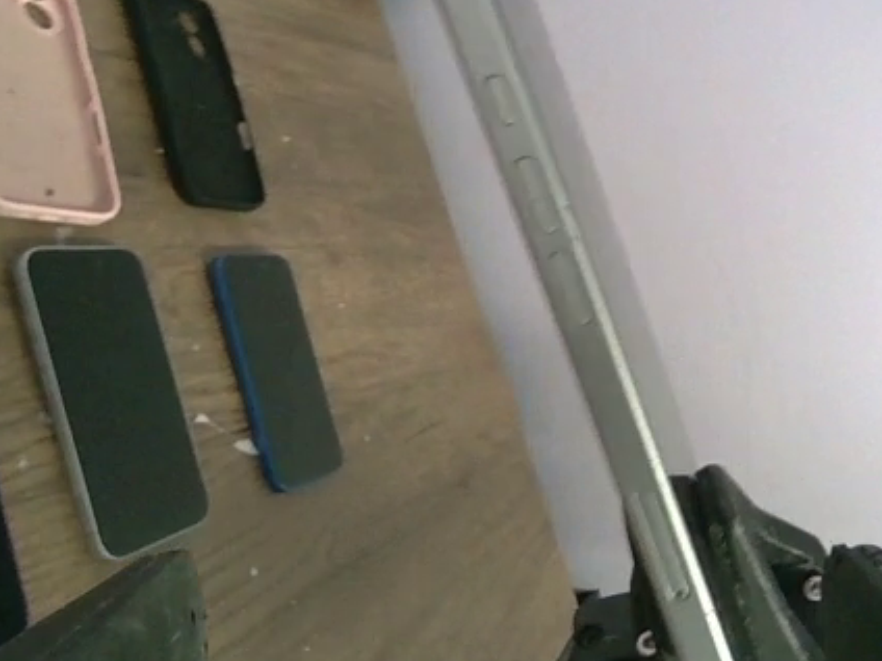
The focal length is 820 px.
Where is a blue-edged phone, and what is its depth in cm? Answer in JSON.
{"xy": [269, 339], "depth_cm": 50.4}
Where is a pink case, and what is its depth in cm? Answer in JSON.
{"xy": [19, 75], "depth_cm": 39.9}
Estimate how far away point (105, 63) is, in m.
0.46
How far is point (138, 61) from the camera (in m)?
0.49
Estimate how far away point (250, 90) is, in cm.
58.9
